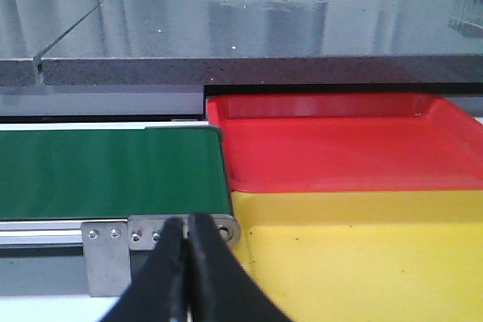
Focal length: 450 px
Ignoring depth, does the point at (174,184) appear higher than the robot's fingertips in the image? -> yes
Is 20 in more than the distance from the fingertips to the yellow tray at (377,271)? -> yes
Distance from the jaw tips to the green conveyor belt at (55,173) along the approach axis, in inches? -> 9.8
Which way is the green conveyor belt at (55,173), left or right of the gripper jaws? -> left
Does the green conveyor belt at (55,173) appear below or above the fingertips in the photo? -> above
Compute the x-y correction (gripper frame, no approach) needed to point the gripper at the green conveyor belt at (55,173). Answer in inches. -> left 4.5, down 4.0
